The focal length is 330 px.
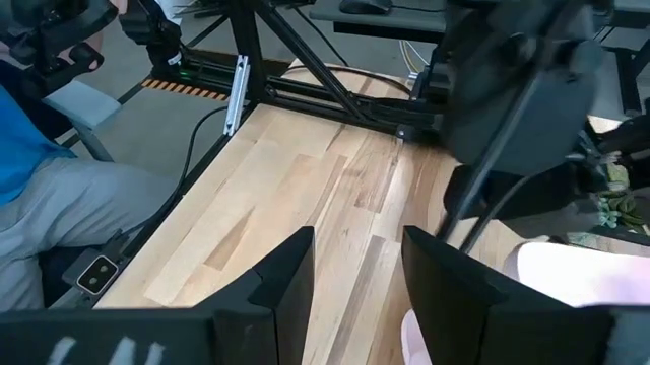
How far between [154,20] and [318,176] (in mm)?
465

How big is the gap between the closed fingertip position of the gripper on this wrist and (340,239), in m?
0.392

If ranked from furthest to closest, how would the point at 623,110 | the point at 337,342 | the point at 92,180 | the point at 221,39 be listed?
the point at 221,39 → the point at 623,110 → the point at 92,180 → the point at 337,342

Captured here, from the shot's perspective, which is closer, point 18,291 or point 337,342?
point 337,342

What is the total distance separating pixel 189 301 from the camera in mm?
439

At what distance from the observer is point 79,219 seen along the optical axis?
695 mm

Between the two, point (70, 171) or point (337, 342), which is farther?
point (70, 171)

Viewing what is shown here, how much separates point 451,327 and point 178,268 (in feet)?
1.561

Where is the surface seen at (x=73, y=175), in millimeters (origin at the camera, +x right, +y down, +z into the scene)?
(-589, -16, 742)

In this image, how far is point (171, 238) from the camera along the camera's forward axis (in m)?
0.500

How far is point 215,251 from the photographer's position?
1.591ft

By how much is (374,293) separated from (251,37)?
0.480 m

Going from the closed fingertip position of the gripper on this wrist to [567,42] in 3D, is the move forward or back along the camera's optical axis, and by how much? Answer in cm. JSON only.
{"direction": "forward", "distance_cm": 4.9}

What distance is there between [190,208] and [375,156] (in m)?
0.329

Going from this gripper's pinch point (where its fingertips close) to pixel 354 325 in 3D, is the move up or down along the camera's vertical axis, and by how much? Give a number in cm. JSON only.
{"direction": "down", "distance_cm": 16.4}

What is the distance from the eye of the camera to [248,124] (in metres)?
0.664

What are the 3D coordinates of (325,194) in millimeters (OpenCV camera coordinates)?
(-11, 19, 550)

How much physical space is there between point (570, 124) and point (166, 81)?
816 millimetres

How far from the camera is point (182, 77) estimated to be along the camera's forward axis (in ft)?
2.470

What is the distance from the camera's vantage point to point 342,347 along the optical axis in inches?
15.79

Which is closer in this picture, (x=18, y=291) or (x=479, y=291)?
(x=479, y=291)

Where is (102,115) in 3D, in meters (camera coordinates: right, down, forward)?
(-0.599, -0.176, 0.849)

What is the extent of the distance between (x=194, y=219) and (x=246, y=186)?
99mm

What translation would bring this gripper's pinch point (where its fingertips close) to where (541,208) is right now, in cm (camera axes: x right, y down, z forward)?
(13.5, -0.1, 11.7)

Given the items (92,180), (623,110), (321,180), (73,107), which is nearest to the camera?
(321,180)

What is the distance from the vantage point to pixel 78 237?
68.8 centimetres

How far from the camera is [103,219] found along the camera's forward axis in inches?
28.14
